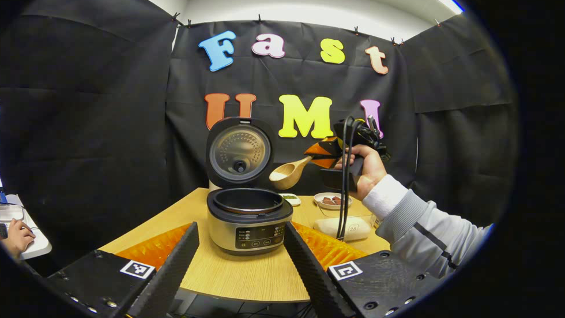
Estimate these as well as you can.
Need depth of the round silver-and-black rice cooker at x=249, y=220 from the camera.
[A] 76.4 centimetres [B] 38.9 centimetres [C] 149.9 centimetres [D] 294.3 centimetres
[B]
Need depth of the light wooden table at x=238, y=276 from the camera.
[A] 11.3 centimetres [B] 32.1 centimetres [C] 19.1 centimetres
[B]
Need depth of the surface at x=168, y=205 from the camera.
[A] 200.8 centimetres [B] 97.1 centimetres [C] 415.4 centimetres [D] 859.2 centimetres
[B]
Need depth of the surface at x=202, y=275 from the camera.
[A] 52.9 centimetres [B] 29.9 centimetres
[B]
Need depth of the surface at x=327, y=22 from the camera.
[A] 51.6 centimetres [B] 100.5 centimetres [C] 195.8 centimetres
[B]
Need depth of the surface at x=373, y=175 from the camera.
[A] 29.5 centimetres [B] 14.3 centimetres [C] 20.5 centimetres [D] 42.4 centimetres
[A]
